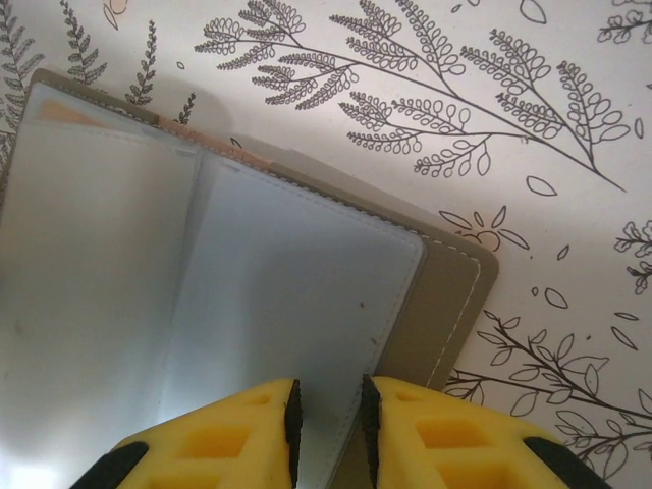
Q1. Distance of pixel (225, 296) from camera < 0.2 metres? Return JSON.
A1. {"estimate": true}

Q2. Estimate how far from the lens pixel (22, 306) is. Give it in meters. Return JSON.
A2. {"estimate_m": 0.094}

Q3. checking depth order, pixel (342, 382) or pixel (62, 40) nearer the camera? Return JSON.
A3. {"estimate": "pixel (342, 382)"}

